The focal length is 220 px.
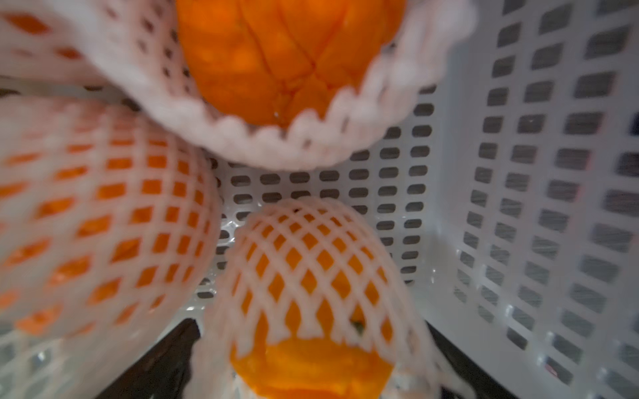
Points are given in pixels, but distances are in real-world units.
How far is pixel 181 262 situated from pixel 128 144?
4.0 cm

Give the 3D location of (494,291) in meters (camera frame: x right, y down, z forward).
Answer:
(0.092, 0.041, 0.109)

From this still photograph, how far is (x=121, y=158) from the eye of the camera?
6.8 cm

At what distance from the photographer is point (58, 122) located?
6.4 cm

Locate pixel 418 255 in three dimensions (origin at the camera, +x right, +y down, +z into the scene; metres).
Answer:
(0.066, 0.030, 0.133)

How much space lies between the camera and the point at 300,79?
6.3cm

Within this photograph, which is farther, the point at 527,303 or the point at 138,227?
the point at 527,303

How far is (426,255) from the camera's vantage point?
0.13 meters

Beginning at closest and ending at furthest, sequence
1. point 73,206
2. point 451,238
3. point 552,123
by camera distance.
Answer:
point 73,206, point 552,123, point 451,238

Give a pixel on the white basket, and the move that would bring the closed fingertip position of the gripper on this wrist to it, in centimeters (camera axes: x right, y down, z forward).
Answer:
[518,207], offset (8.9, -4.8, -0.1)

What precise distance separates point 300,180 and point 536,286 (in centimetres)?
11.2

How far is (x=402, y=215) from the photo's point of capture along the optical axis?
126 mm

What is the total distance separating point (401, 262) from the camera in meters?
0.13

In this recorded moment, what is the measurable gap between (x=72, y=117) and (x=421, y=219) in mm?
152

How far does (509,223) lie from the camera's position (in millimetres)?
98

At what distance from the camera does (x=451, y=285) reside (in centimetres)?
13.1

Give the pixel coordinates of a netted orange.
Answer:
(311, 365)

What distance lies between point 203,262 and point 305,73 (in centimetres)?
7.8

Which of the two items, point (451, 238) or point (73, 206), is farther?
point (451, 238)
